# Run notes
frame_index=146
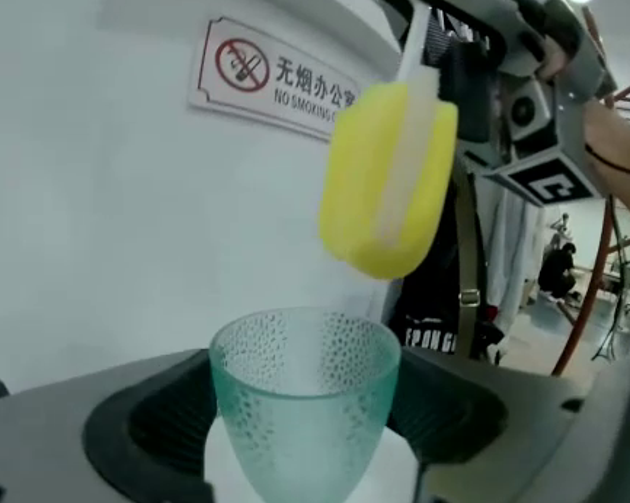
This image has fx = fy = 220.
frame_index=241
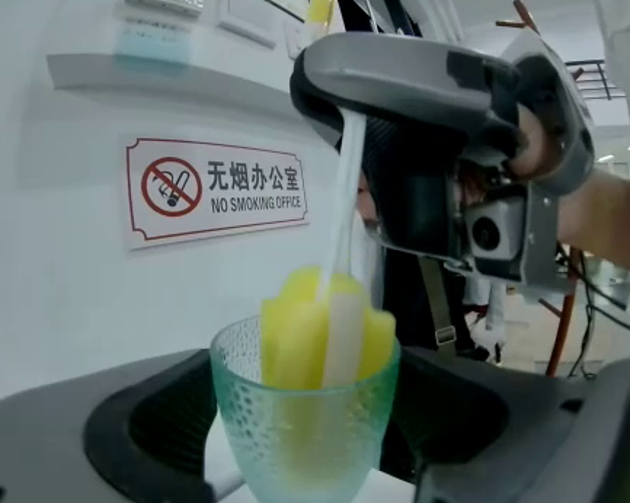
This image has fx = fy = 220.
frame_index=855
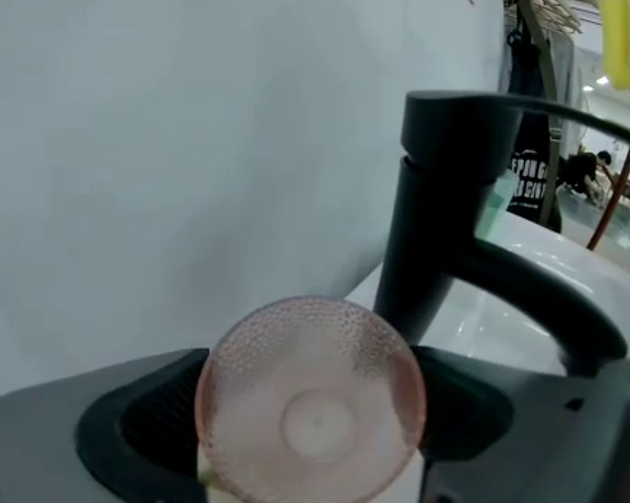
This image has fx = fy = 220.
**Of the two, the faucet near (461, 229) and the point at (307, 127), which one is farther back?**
the point at (307, 127)

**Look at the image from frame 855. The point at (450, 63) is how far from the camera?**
about 22.1 centimetres

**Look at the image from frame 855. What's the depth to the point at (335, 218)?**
about 19.2 centimetres

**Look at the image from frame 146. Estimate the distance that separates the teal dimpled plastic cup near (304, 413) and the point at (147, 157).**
about 22.0 centimetres

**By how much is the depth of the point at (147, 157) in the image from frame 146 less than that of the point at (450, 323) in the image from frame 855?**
9.3 centimetres

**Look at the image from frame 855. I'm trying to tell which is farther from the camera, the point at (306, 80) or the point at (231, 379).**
the point at (306, 80)

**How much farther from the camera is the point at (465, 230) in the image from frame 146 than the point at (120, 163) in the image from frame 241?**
19.1 centimetres

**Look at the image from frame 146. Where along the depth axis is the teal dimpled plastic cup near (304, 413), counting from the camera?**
about 6.4 centimetres

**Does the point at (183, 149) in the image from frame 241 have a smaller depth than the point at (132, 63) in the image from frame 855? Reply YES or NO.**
NO

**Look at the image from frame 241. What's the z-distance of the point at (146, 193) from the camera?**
about 18.1 centimetres

